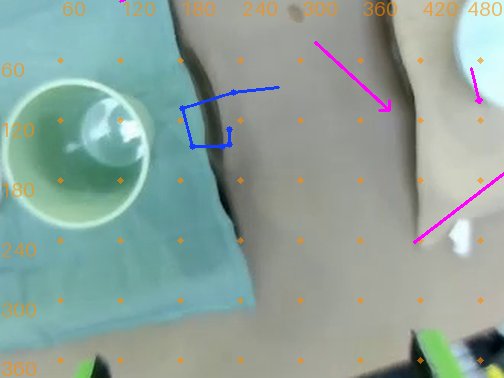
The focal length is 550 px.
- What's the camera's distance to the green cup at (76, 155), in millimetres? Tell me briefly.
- Estimated at 430 mm.
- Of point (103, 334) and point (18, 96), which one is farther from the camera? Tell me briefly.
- Point (103, 334), by depth.
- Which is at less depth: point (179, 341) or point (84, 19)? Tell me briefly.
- Point (84, 19) is closest.
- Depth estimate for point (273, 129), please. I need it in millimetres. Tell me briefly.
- Estimated at 488 mm.
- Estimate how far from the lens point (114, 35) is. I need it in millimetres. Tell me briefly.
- I'd estimate 428 mm.
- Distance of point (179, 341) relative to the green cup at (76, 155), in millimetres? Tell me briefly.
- My estimate is 204 mm.
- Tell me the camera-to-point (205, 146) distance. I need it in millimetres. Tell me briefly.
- That's 455 mm.
